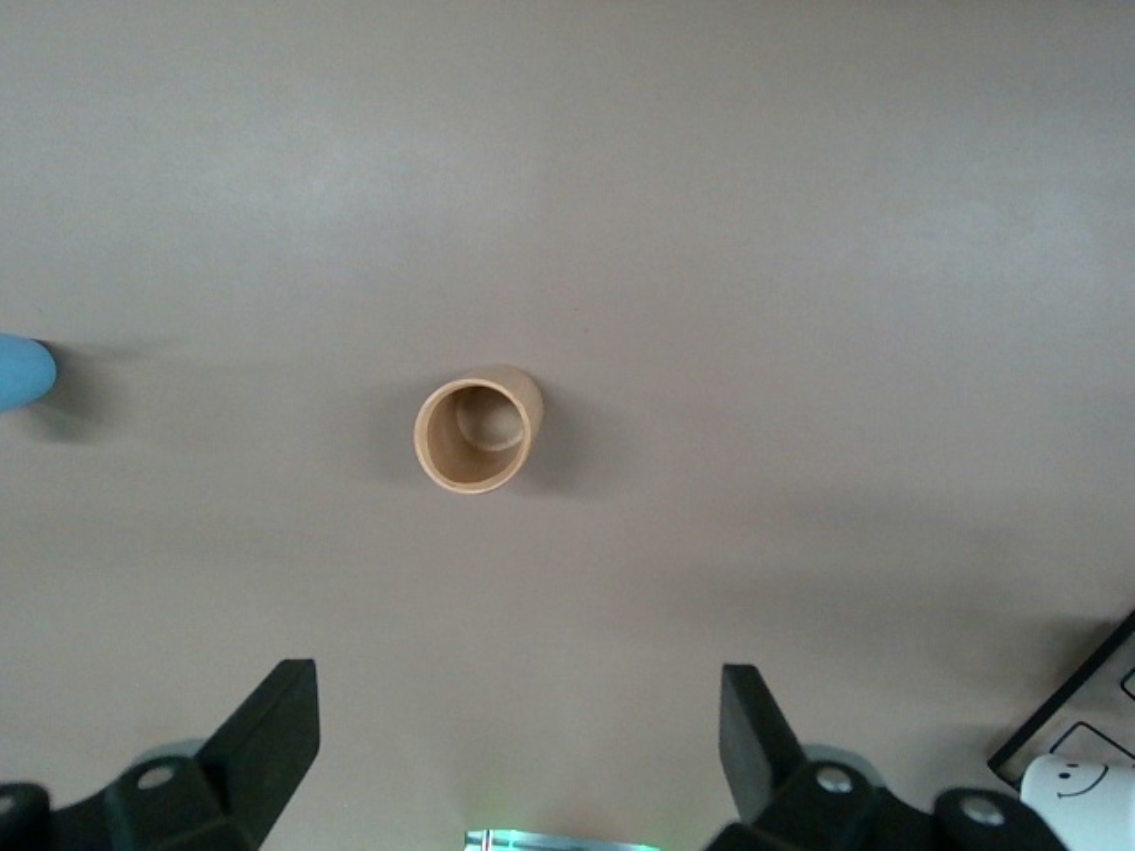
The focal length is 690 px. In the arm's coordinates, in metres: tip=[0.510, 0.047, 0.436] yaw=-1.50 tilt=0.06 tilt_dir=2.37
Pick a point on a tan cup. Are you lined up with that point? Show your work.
Tan cup: pixel (479, 424)
Spot straight below the gripper: (577, 418)
Error right in the picture ≈ -0.081 m
Error up in the picture ≈ -0.001 m
Picture right, in the arm's axes = (cos(yaw), sin(yaw)) = (cos(-1.50), sin(-1.50)) = (0.071, -0.997)
Picture up, in the arm's axes = (-sin(yaw), cos(yaw)) = (0.997, 0.071)
Move = error right × picture right + error up × picture up = -0.081 × (0.071, -0.997) + (-0.001) × (0.997, 0.071) = (-0.007, 0.081) m
Goal = tip + move = (0.510, 0.047) + (-0.007, 0.081) = (0.503, 0.128) m
Distance to move = √((-0.007)² + 0.081²) = 0.081 m
Lined up (within 0.02 m)? 0.081 ≥ 0.02, so no
